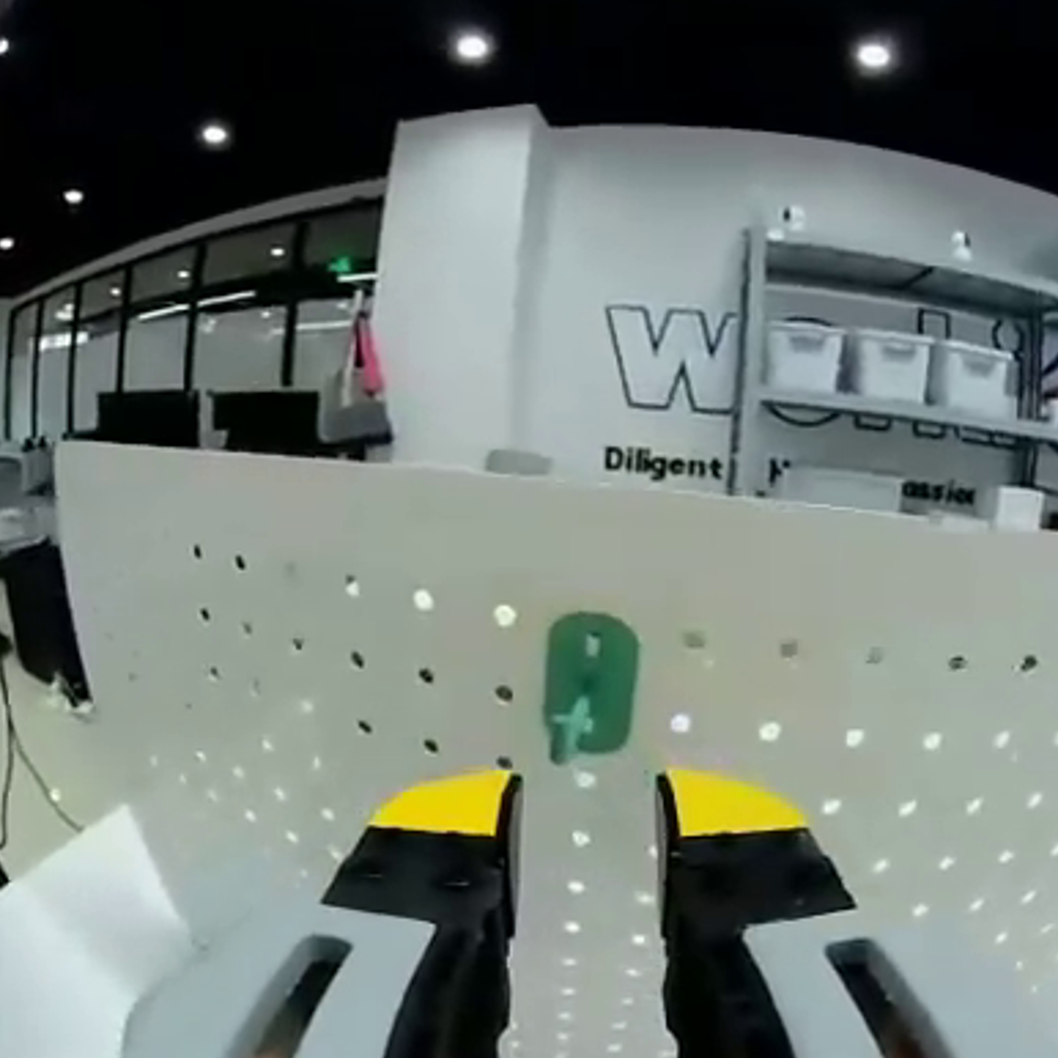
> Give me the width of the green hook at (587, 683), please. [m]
0.027 m
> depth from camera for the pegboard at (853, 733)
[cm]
14.3 cm
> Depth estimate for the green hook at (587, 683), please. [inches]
6.2 in
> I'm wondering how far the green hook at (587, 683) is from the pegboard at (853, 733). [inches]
3.1 in
